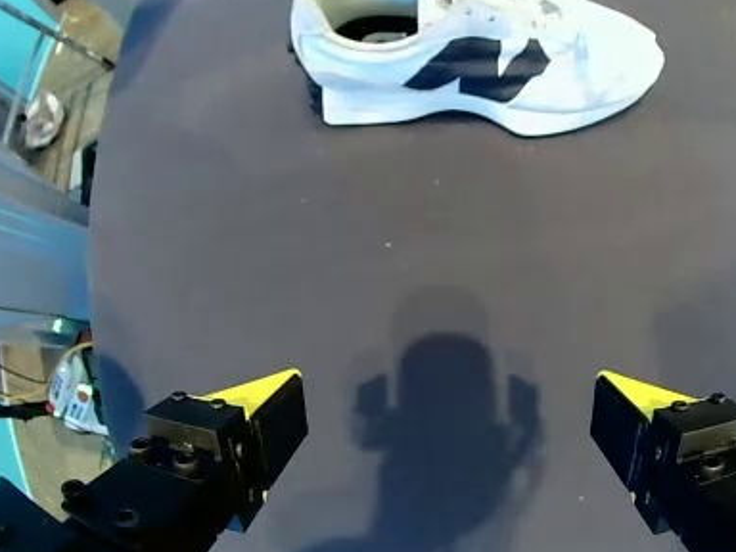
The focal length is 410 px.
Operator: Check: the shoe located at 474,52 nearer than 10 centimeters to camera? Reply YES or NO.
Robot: NO.
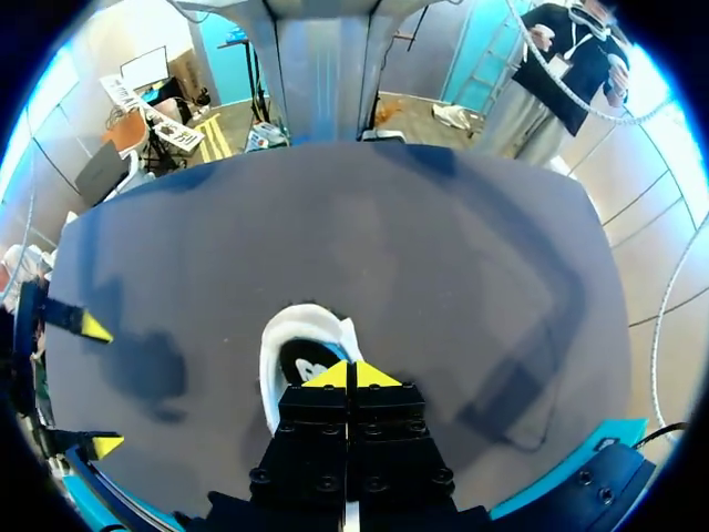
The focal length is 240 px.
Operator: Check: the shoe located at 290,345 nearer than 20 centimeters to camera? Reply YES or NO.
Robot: YES.
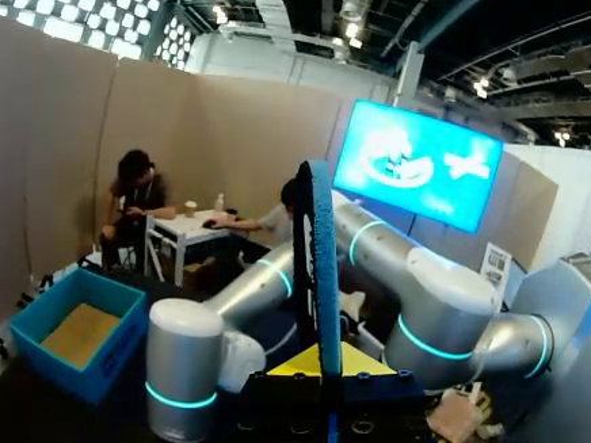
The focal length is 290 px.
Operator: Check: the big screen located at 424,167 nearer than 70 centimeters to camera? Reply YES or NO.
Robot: NO.
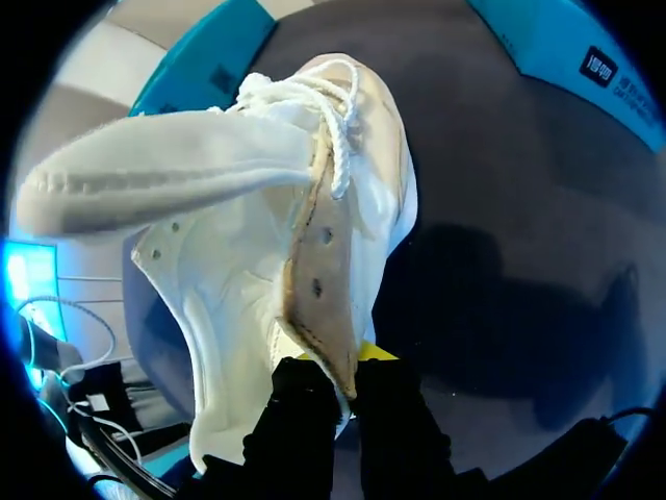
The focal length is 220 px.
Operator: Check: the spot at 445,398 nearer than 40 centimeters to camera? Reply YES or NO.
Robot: YES.
